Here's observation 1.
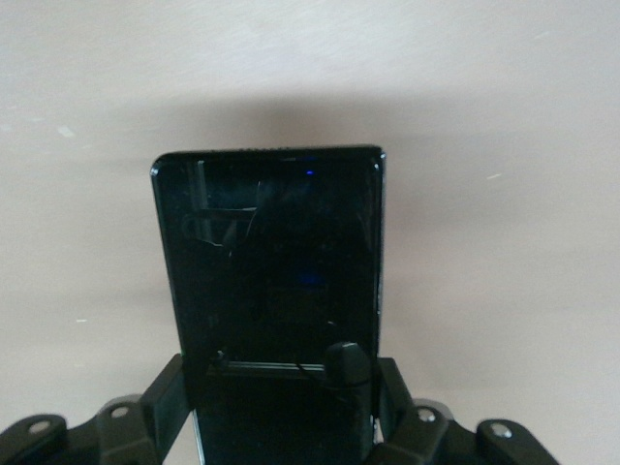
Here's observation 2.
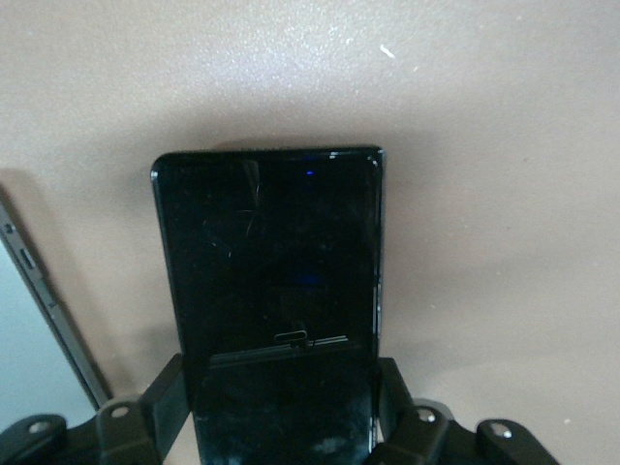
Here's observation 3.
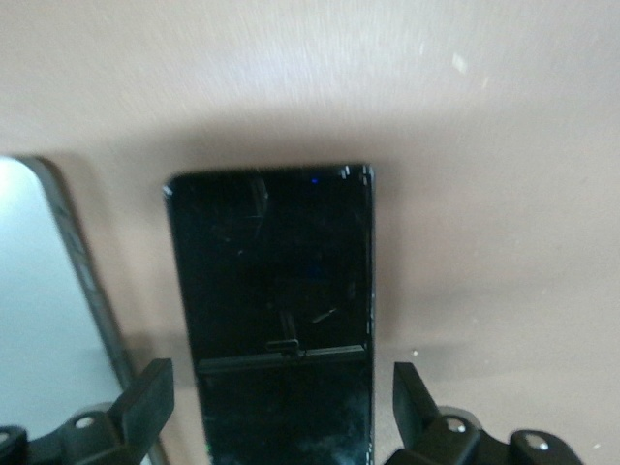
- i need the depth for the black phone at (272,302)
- 0.134 m
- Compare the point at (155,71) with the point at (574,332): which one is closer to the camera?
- the point at (155,71)
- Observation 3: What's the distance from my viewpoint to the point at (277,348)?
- 0.140 m
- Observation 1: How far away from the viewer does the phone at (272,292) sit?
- 0.123 m
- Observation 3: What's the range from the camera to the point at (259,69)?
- 0.124 m
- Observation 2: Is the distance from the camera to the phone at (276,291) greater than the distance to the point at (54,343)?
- no
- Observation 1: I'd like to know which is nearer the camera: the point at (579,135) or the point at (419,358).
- the point at (579,135)
